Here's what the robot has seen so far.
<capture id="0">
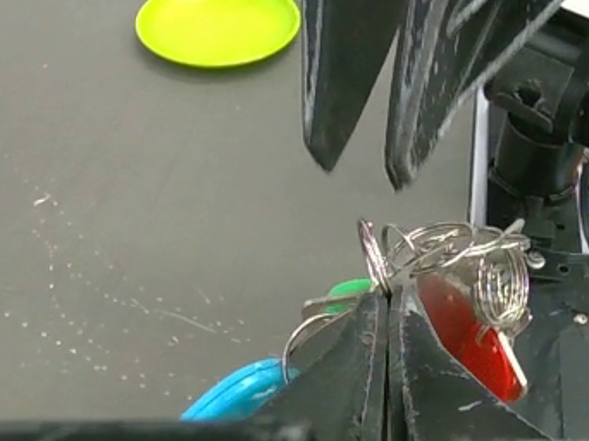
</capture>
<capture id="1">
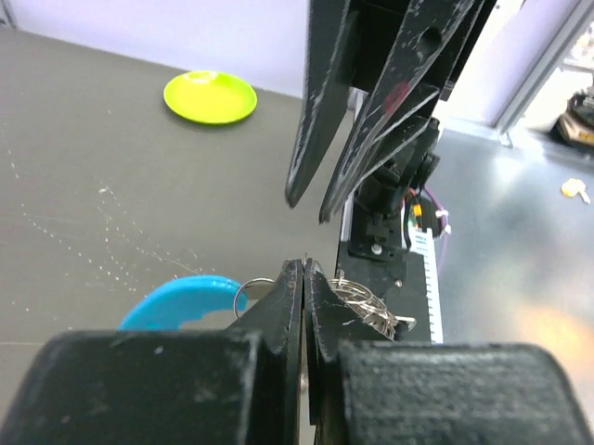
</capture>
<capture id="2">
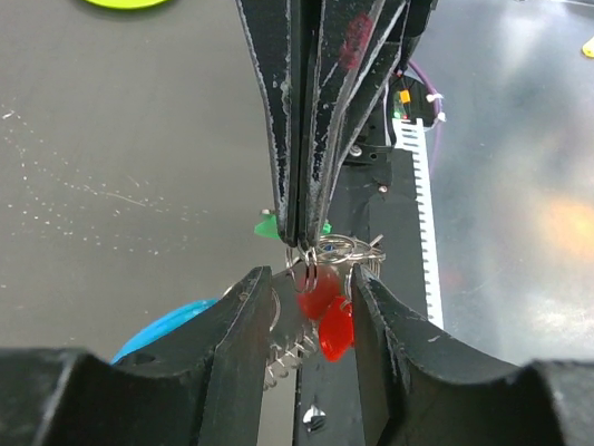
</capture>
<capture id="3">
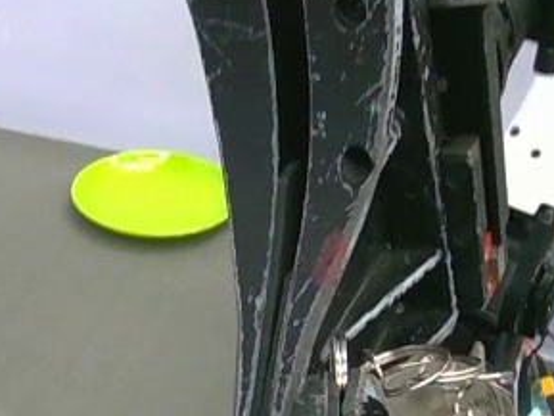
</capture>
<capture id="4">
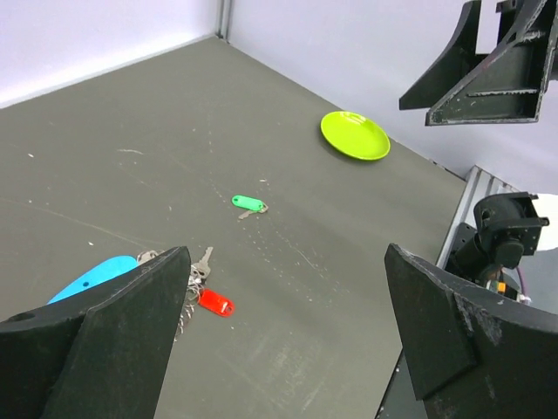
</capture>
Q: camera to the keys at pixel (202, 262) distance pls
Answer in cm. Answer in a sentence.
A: The distance between the camera and the keys at pixel (202, 262) comes out to 45.5 cm.
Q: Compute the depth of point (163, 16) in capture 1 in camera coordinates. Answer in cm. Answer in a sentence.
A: The camera is separated from point (163, 16) in capture 1 by 66.5 cm.
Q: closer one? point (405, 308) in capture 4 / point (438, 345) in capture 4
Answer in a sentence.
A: From the camera's viewpoint, the closer of point (405, 308) in capture 4 and point (438, 345) in capture 4 is point (438, 345) in capture 4.
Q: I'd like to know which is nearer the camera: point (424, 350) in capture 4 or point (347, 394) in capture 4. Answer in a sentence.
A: In the depth comparison of point (424, 350) in capture 4 and point (347, 394) in capture 4, the closer one is point (424, 350) in capture 4.
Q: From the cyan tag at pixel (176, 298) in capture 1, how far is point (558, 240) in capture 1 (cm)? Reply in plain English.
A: Straight-line distance, the cyan tag at pixel (176, 298) in capture 1 to point (558, 240) in capture 1: 59.2 cm.
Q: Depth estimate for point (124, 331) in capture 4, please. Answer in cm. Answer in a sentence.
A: The camera depth at point (124, 331) in capture 4 is 9.2 cm.
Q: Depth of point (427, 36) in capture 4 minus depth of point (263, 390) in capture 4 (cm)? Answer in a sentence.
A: Point (427, 36) in capture 4 is more remote from the camera than point (263, 390) in capture 4 by 28.5 cm.
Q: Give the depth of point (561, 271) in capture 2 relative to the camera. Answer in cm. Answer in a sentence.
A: The estimated depth of point (561, 271) in capture 2 from the camera is 43.4 cm.
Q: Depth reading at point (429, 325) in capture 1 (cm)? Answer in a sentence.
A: Relative to the camera, point (429, 325) in capture 1 sits at a depth of 41.4 cm.
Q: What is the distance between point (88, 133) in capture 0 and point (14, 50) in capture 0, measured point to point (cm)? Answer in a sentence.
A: The estimated distance from point (14, 50) in capture 0 to point (88, 133) in capture 0 is 14.8 cm.
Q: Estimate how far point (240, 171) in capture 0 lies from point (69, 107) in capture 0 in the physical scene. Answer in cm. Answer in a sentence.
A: Going straight from point (69, 107) in capture 0 to point (240, 171) in capture 0 covers 16.6 cm.
